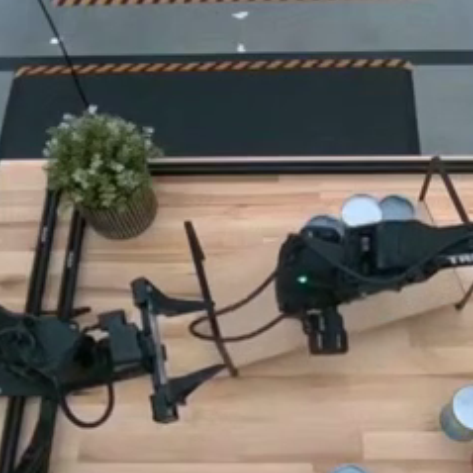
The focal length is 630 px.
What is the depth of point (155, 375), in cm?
77.1
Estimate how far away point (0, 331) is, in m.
0.774
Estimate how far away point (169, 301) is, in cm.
79.6
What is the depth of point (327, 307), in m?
0.878
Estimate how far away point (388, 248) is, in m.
0.726
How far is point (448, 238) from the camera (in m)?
0.717
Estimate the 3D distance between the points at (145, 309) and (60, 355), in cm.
13.2
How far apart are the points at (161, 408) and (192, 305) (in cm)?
13.2
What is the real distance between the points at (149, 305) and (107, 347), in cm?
7.2
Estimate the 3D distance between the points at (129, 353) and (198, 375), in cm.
9.5
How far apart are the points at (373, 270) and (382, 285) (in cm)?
2.2
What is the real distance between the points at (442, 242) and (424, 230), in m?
0.025
